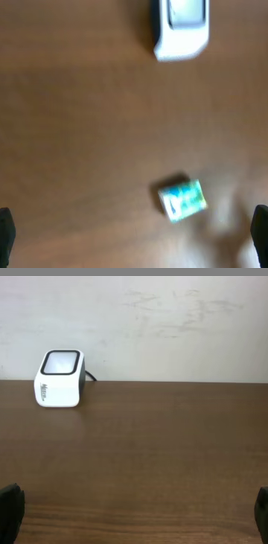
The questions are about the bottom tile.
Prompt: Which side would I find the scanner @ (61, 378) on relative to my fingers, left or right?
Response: left

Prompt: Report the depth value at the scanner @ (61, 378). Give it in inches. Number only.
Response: 18.9

